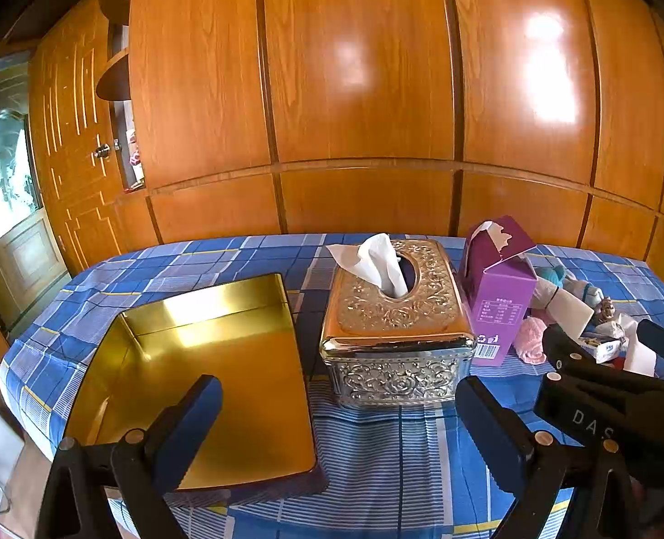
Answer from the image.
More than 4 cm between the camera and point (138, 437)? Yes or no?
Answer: Yes
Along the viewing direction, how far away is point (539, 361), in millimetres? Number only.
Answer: 254
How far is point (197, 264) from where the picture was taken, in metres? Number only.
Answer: 0.542
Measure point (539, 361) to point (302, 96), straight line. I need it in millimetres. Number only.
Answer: 598
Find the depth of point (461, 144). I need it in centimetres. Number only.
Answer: 48.6
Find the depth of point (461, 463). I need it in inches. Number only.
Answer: 6.7
